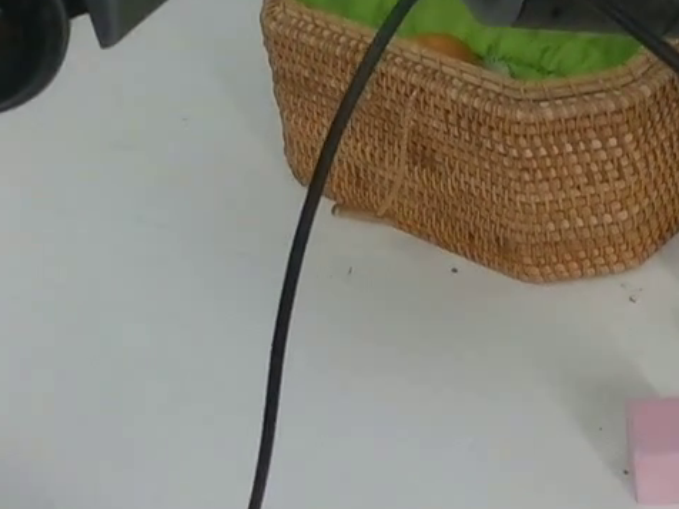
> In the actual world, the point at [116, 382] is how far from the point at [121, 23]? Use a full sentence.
As the crow flies, the point at [116, 382] to the point at [121, 23] is 36.1 centimetres.
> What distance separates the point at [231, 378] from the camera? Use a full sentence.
From where the picture was taken, the point at [231, 378] is about 70.9 centimetres away.
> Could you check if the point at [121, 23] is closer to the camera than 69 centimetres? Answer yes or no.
yes
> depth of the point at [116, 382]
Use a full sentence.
The z-distance from the camera to the point at [116, 382] is 72.3 centimetres.
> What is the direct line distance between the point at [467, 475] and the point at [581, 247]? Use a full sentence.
Going straight from the point at [467, 475] to the point at [581, 247] covers 14.9 centimetres.
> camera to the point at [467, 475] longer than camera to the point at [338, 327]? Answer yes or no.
no
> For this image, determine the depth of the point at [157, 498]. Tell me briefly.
The depth at the point at [157, 498] is 64.9 centimetres.
